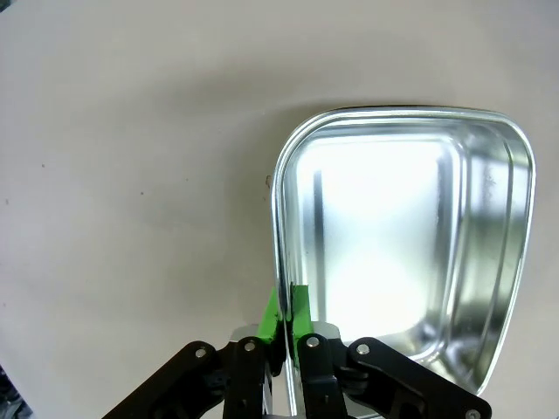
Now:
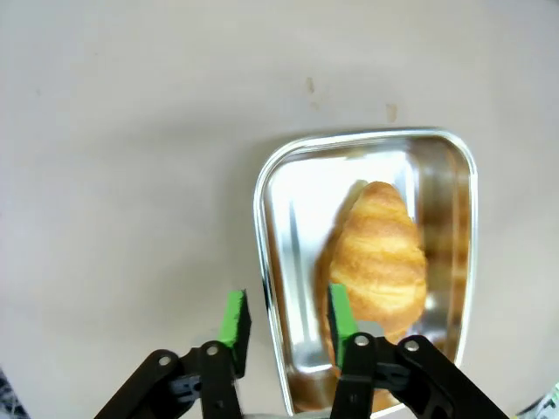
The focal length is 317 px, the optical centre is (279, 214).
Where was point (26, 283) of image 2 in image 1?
[39, 359]
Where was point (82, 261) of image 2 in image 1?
[80, 349]
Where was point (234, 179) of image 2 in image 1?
[200, 288]
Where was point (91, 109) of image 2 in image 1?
[52, 222]
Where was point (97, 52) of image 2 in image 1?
[42, 161]
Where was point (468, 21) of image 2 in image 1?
[487, 51]
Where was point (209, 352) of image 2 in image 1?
on the gripper
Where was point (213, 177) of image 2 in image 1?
[179, 287]
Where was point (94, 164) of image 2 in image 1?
[69, 273]
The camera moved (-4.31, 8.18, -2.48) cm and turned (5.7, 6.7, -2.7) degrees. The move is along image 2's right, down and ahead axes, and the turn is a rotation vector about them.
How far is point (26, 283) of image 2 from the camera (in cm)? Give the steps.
Same point in image 1: (39, 359)
Lens distortion: too large to triangulate
Depth by eye ≈ 18.6 cm
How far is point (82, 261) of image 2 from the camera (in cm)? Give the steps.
Same point in image 1: (80, 349)
Lens distortion: too large to triangulate
Depth by eye ≈ 19.1 cm
